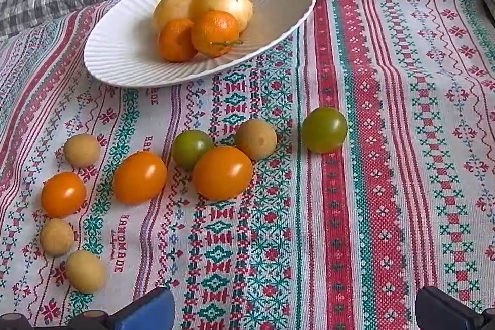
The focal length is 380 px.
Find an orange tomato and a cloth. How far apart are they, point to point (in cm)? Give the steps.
Orange tomato: pixel (223, 170), depth ≈ 21.8 cm
Cloth: pixel (296, 280), depth ≈ 20.2 cm
Offset in the image plane ≈ 7.4 cm
Depth offset = 21.8 - 20.2 = 1.6 cm
Distance = sqrt(offset in the image plane^2 + depth offset^2) = sqrt(7.4^2 + 1.6^2) = 7.6 cm
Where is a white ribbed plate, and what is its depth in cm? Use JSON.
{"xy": [119, 51], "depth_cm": 29.8}
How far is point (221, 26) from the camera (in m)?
0.259
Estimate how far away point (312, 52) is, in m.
0.297
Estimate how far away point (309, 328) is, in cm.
18.5
